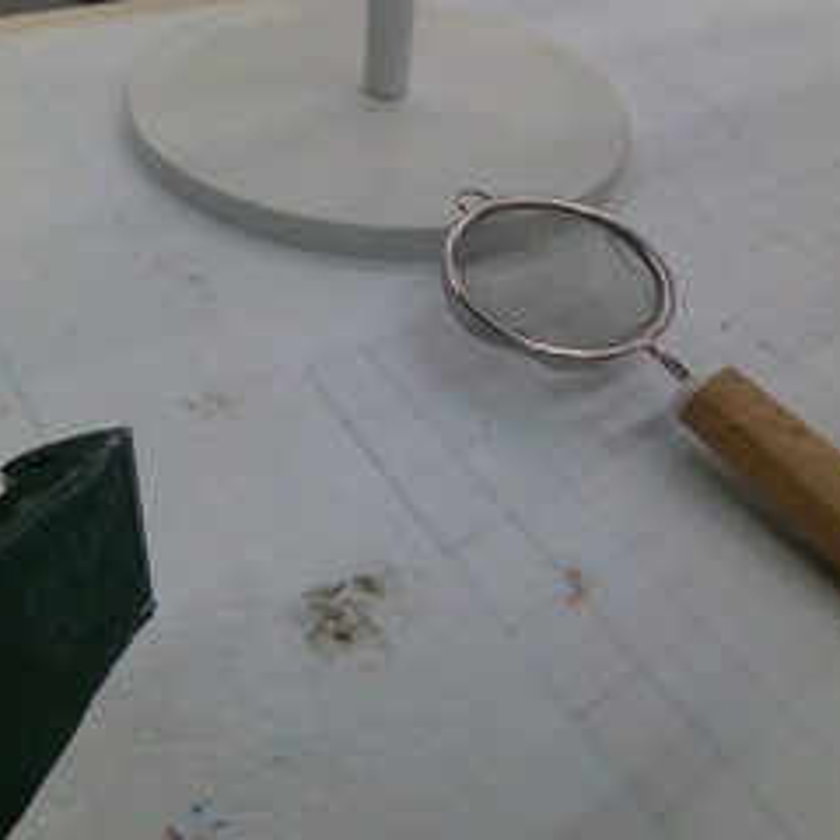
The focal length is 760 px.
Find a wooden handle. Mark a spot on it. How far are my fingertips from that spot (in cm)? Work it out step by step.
Where the fingertips would meet: pixel (491, 469), depth ≈ 11.4 cm
Wooden handle: pixel (768, 446), depth ≈ 18.8 cm
Forward = object depth − fingertip depth = 18.8 − 11.4 = 7.4 cm
Right of the fingertips ≈ 7.5 cm
Down from the fingertips ≈ -0.1 cm
Total distance = √(forward² + right² + down²) = √(7.4² + 7.5² + (-0.1)²) = 10.5 cm
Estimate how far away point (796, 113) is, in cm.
37.2
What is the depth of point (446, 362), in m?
0.229
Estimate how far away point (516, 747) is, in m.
0.155
